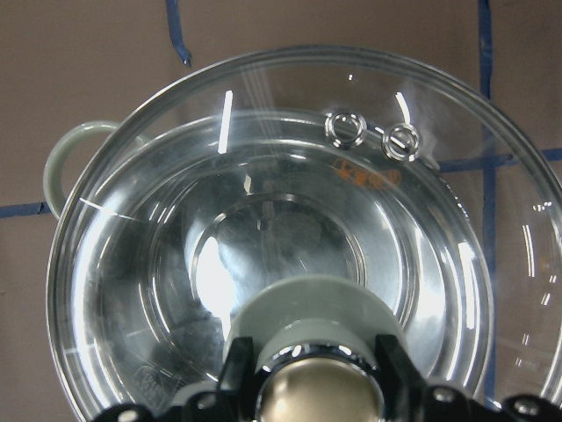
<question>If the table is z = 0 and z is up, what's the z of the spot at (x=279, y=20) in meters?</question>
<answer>0.000 m</answer>
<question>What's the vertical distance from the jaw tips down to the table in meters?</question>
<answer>0.188 m</answer>
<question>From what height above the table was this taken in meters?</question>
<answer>0.336 m</answer>
